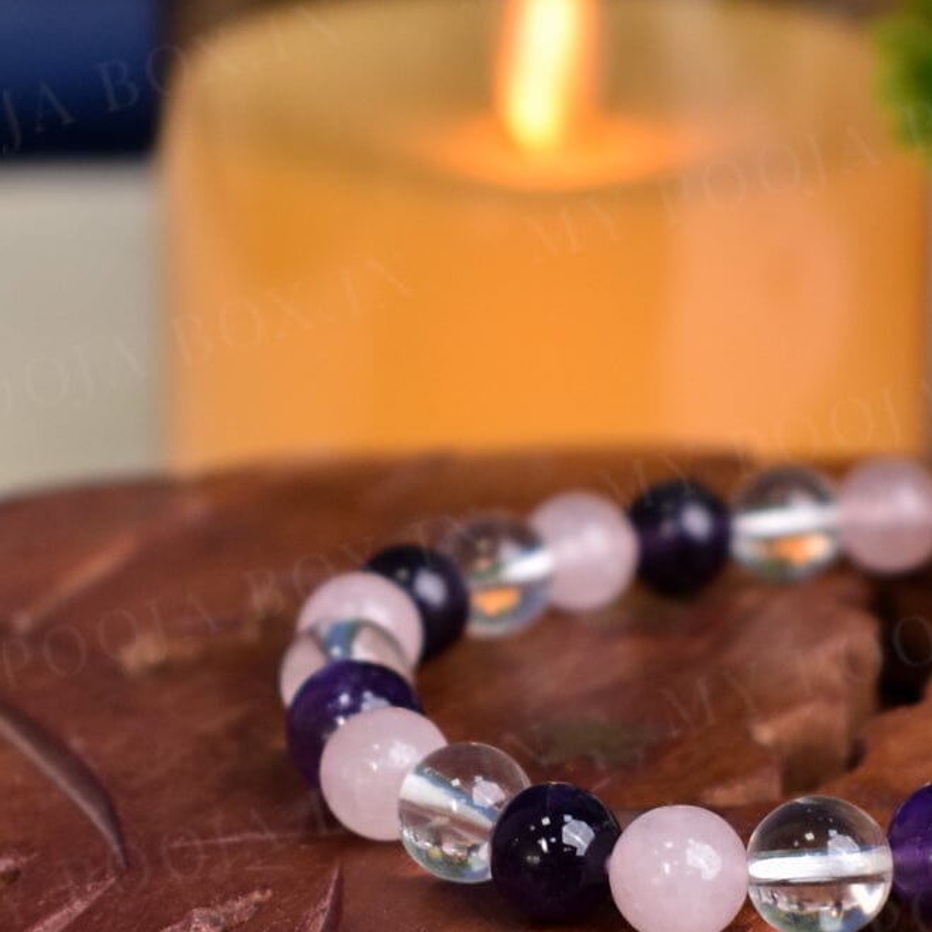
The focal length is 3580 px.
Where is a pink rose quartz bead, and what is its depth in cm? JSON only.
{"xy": [678, 874], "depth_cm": 21.4}
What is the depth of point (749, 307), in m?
0.314
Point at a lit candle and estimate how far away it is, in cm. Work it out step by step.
Pixel: (544, 218)
Endpoints: (171, 211), (924, 230)
Size in pixels = sqrt((924 - 171)^2 + (230 - 211)^2) = 753 px
True size: about 6.6 cm
Depth = focal length * true size / size in pixels = 3580 * 6.6 / 753 = 31.4 cm
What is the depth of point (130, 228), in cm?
41.3
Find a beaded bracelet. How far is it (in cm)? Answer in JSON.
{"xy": [797, 838], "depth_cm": 21.5}
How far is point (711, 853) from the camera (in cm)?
21.5
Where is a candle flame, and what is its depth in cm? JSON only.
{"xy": [545, 16], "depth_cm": 31.4}
